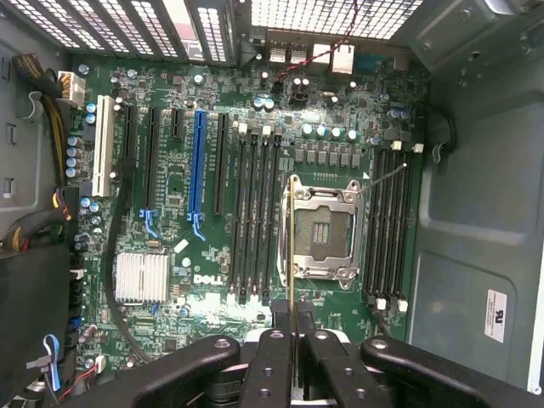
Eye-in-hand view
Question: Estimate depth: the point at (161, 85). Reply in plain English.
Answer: 0.297 meters, roughly.

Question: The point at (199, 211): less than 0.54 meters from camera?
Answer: yes

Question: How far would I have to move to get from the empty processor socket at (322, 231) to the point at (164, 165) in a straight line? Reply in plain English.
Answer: Close to 0.156 meters.

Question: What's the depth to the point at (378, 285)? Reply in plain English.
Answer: Roughly 0.311 meters from the viewpoint.

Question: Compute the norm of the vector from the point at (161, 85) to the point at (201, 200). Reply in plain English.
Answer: 0.108 meters or so.

